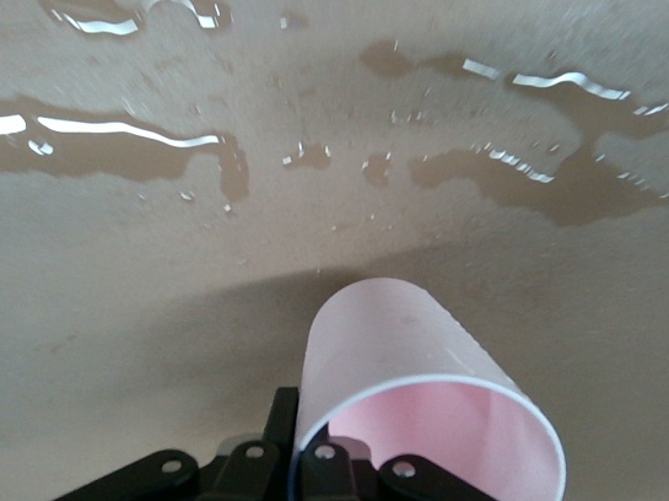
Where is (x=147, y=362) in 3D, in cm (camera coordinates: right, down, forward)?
(-9.2, 5.5, 23.2)

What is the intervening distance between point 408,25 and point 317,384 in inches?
5.60

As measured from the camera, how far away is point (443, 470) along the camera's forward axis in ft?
0.36

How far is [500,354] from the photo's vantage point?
23.9 centimetres

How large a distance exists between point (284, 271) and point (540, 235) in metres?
0.12

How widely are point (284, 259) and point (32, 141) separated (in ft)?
0.38

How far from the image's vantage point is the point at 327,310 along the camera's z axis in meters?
0.20

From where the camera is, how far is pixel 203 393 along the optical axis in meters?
0.24

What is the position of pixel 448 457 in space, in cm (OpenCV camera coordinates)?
(4.3, 7.8, 17.8)

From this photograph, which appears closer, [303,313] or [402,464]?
[402,464]

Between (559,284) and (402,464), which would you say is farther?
(559,284)

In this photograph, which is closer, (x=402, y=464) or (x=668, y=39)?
(x=402, y=464)

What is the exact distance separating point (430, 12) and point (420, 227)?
8.8 centimetres

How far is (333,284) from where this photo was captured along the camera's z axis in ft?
0.73

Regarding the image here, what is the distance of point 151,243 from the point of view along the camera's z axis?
0.21 metres

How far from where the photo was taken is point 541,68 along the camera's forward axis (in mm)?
196

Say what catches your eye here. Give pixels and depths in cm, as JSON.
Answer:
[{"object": "cup", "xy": [426, 410], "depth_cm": 20.2}]

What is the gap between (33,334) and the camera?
0.23 metres
